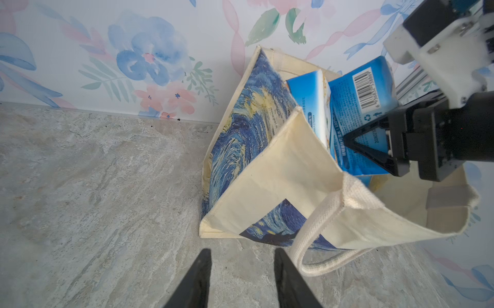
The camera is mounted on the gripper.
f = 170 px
The end effector reaches the blue tissue pack at <358, 88> with its fingertips after moving 14.9 cm to the right, 6.2 cm up and 17.4 cm forward.
